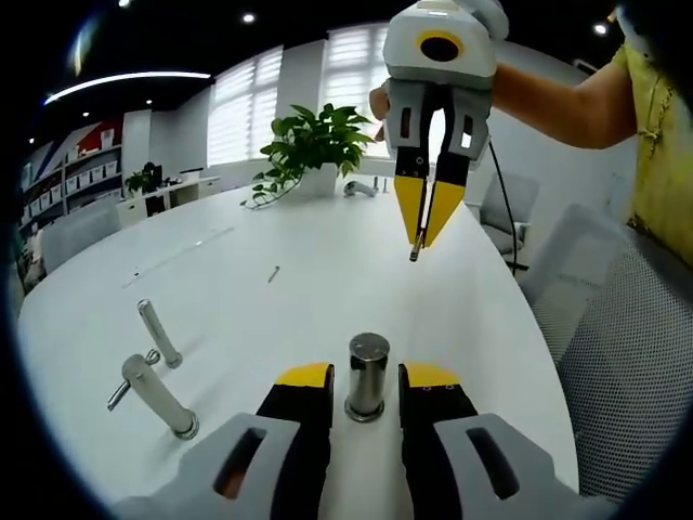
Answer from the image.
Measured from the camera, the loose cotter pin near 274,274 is 28.7 cm away.
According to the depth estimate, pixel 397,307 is 24.1 cm from the camera.
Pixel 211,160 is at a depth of 307.1 cm.
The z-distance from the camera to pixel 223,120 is 270.1 cm.
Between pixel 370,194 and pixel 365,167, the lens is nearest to pixel 370,194.
